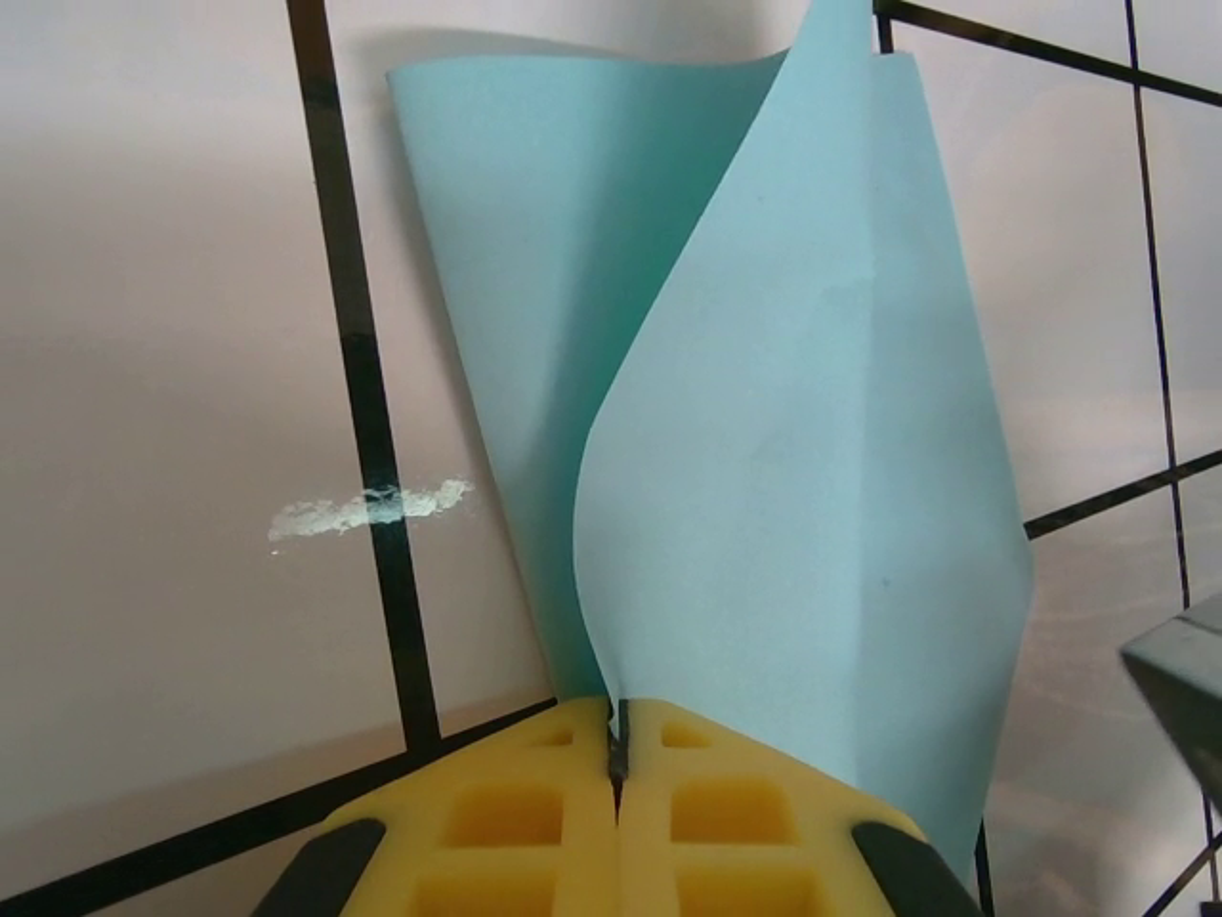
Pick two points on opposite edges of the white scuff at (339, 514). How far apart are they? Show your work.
True span ~ 2.1 cm
Endpoints: (270, 526), (468, 494)
Apparent span = sqrt((468 - 270)**2 + (526 - 494)**2) = 201 px
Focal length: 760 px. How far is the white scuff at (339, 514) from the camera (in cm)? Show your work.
Distance = focal length * true span / apparent span = 760 * 2.1 / 201 = 7.9 cm
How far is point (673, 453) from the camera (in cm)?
10.2
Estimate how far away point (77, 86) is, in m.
0.068
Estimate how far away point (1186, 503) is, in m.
0.197
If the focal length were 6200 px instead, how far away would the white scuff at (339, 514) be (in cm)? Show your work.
Distance = focal length * true span / apparent span = 6200 * 2.1 / 201 = 64.8 cm
